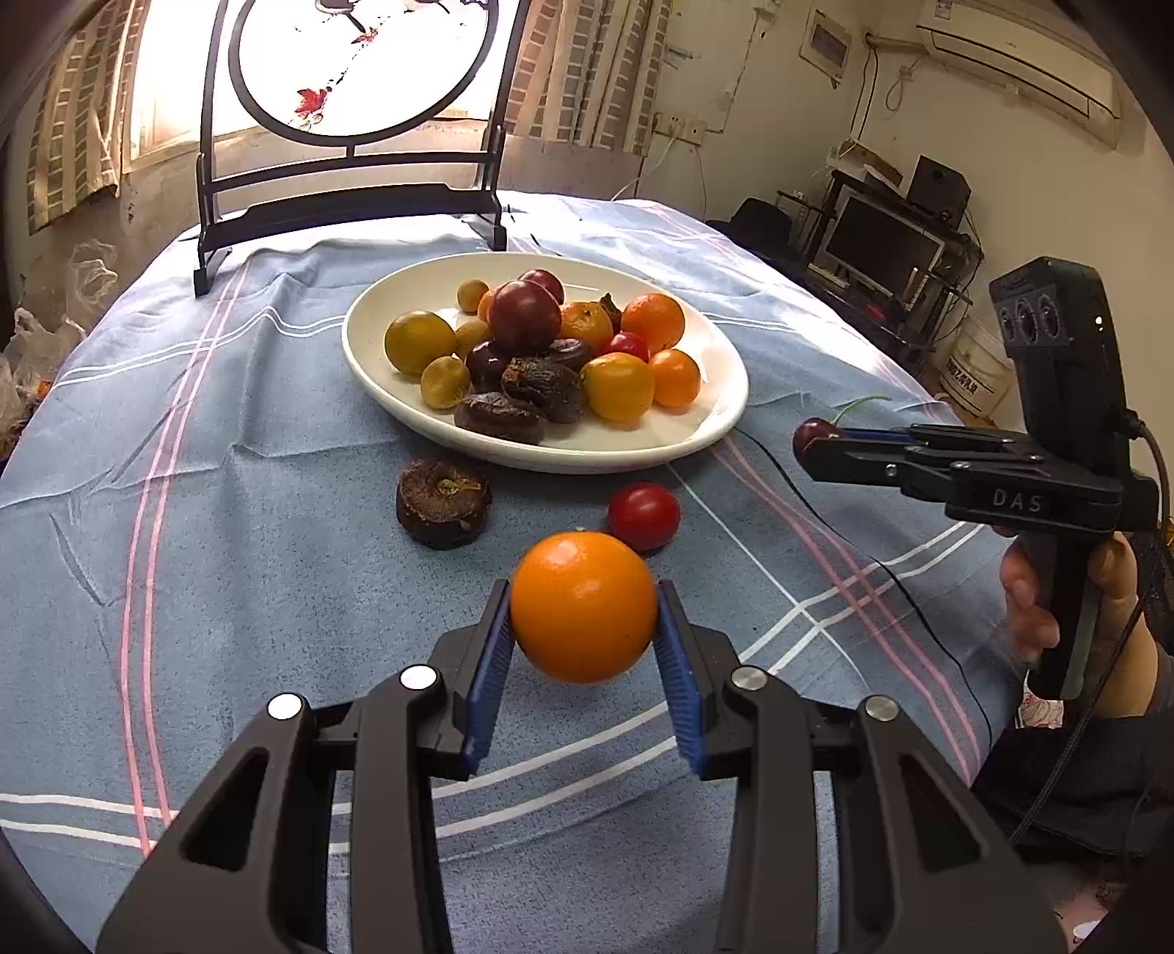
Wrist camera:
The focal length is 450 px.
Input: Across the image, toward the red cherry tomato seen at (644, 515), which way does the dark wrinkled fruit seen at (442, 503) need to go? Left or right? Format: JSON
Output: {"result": "right"}
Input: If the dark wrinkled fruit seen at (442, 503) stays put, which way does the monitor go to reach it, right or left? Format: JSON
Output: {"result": "left"}
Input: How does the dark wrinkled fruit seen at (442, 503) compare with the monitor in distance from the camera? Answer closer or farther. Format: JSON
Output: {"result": "closer"}
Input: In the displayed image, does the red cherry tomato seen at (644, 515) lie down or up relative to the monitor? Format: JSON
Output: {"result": "down"}
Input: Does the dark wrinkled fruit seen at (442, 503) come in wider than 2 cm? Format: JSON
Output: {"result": true}
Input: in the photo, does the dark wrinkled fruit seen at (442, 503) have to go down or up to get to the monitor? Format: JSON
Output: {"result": "up"}
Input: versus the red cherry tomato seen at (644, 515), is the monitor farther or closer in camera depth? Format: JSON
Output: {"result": "farther"}
